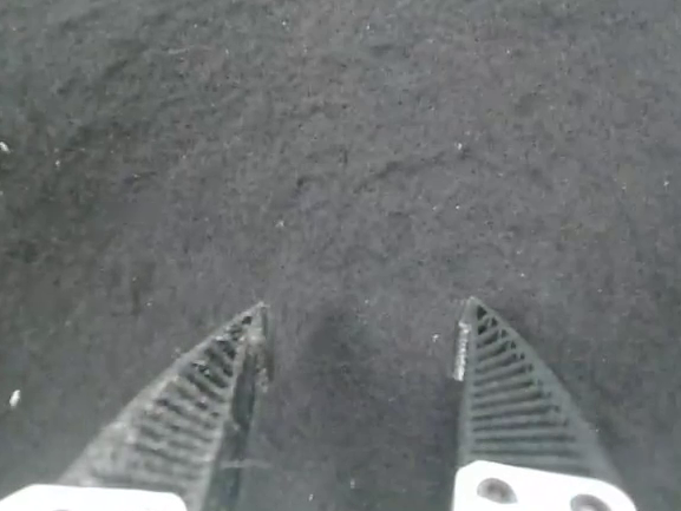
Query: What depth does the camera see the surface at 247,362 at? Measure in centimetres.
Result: 11.0
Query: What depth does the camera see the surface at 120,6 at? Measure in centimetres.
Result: 13.9
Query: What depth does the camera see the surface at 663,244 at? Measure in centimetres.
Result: 14.4
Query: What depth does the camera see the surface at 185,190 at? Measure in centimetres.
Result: 13.7
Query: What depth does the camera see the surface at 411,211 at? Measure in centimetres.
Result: 14.0
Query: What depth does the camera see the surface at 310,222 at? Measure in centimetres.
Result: 13.8
